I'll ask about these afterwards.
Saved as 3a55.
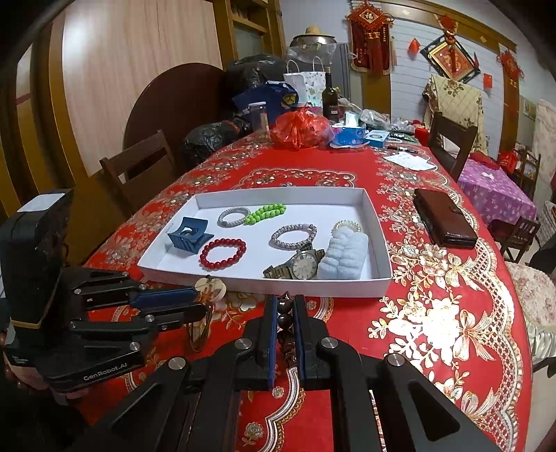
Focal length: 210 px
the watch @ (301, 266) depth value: 24.5 cm
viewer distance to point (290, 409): 14.7 cm
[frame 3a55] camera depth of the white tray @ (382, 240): 24.8 cm
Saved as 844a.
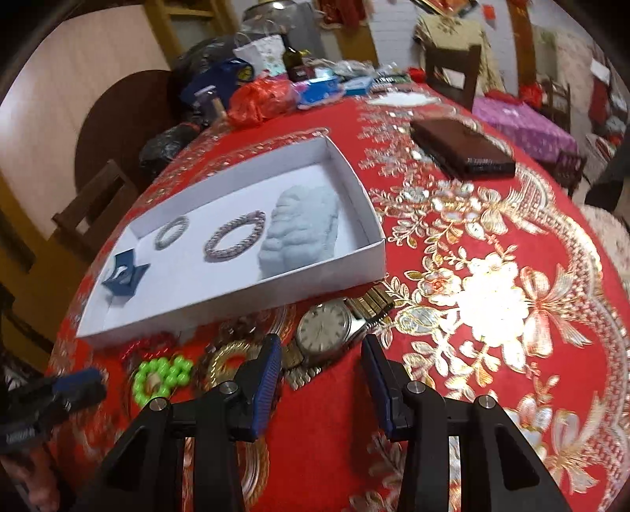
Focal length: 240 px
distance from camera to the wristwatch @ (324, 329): 13.4 cm
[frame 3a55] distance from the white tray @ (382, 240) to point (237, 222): 23.0 cm
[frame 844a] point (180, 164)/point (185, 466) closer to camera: point (185, 466)
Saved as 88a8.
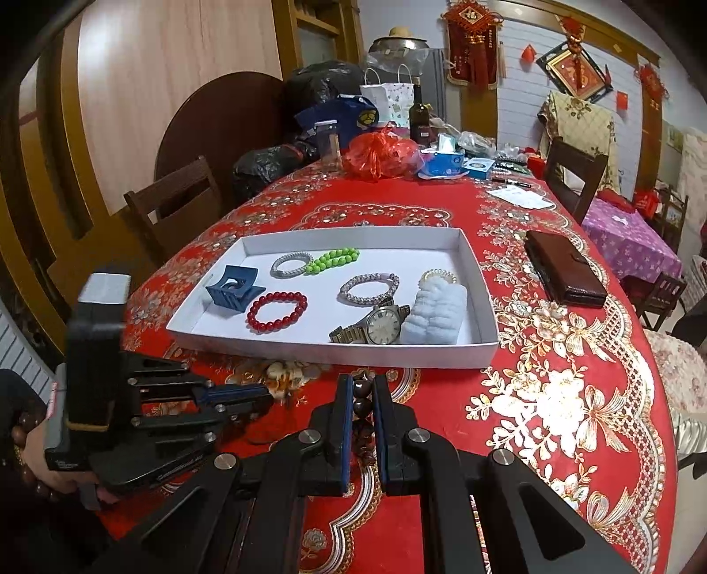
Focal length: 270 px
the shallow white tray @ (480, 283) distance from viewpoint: 25.6 cm
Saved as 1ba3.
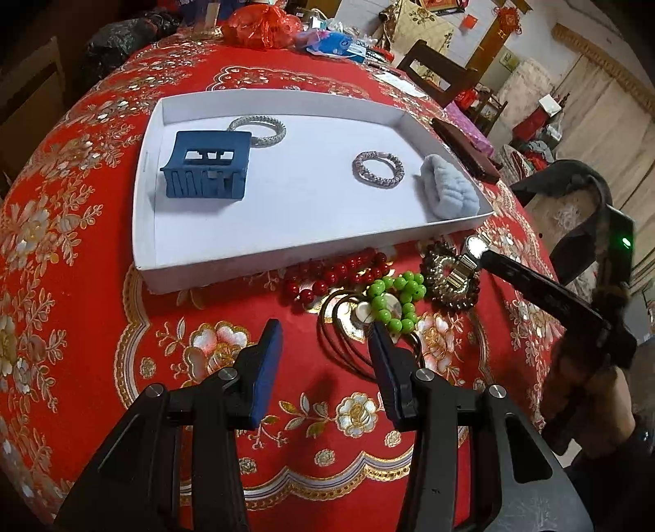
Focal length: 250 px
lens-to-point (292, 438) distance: 11.5 cm
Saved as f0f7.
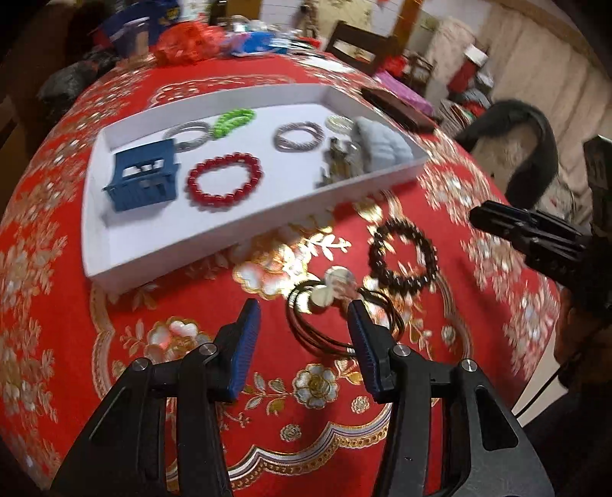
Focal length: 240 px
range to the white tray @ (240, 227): 14.6 cm
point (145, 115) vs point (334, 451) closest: point (334, 451)
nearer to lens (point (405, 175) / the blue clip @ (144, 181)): the blue clip @ (144, 181)
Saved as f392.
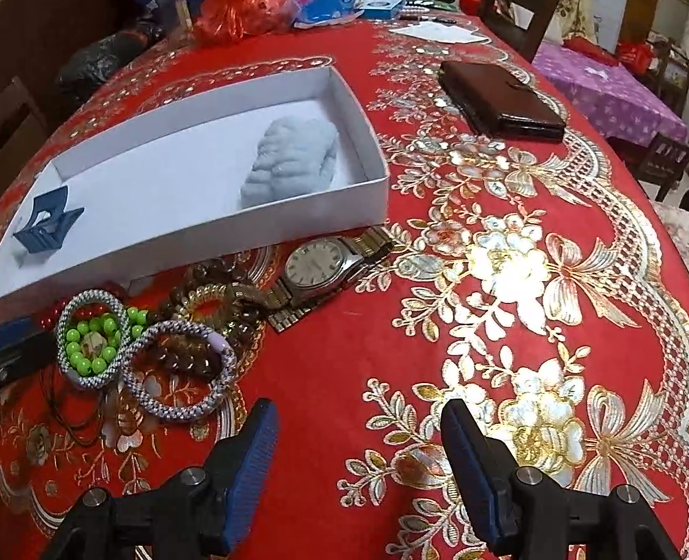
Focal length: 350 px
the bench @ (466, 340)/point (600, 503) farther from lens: the bench @ (466, 340)
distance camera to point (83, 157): 30.4 cm
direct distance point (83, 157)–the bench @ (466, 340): 42.0 cm
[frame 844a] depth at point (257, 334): 15.1 cm
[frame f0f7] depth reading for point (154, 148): 15.9 cm
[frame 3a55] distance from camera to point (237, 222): 35.7 cm
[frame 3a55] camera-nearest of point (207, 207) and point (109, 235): point (207, 207)
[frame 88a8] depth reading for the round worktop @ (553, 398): 18.2 cm
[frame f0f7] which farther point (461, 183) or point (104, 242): point (461, 183)
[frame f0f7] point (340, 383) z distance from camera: 12.5 cm
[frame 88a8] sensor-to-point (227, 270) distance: 33.0 cm
